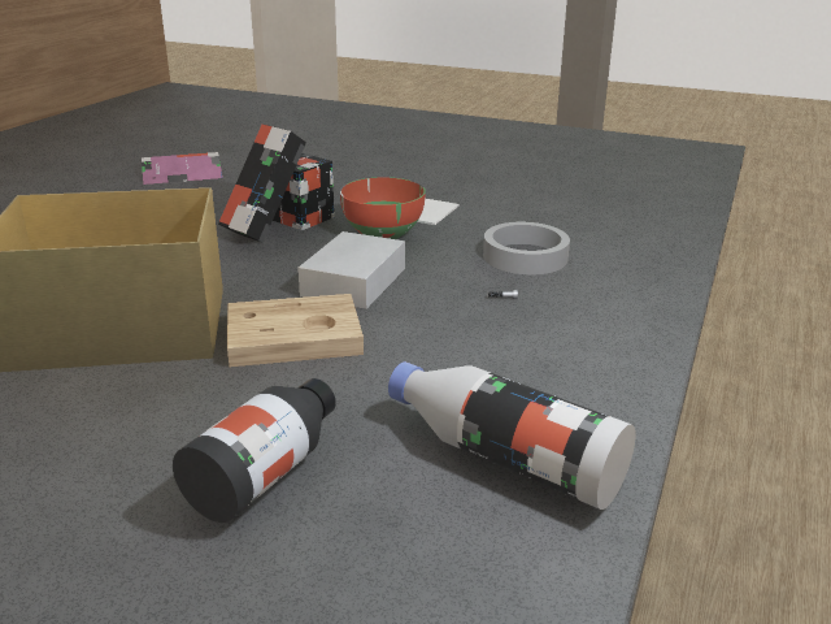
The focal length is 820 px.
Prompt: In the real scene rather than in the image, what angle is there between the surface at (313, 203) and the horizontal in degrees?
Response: 90°

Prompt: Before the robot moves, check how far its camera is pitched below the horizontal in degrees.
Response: 27°

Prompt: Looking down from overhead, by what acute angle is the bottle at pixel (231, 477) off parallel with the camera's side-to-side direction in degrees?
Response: 59°

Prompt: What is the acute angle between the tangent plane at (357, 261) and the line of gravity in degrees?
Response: 90°

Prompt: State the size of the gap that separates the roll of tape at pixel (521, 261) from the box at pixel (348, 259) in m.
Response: 0.09 meters

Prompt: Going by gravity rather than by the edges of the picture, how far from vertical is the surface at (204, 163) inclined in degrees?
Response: 69°

